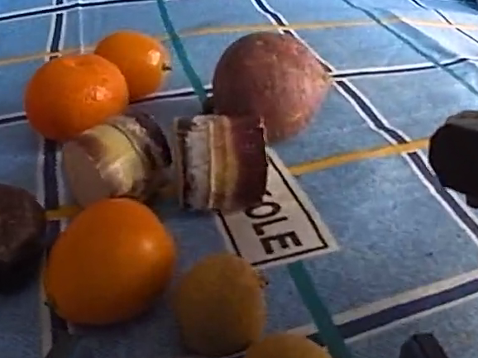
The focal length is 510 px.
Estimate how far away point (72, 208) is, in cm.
18.4
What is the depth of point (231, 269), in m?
0.134
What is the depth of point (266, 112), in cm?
19.9
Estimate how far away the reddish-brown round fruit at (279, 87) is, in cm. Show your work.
Real span ≈ 4.6 cm
Edges: (220, 56), (318, 108)
Span in the image = √((318 − 220)² + (108 − 56)²) = 111 px
Distance = focal length × real span ÷ span in the image = 510 × 4.6 ÷ 111 = 21.1 cm
